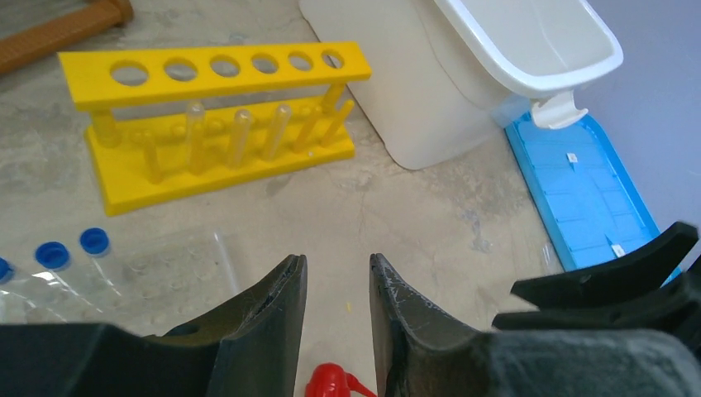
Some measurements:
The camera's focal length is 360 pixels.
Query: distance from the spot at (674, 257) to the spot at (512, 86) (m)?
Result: 0.154 metres
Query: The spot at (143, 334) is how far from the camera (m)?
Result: 0.252 metres
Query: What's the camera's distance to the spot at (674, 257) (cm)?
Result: 22.3 centimetres
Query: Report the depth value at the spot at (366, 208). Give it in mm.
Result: 375 millimetres
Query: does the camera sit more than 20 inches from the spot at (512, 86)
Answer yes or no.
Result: no
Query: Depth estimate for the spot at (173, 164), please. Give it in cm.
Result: 29.7 centimetres
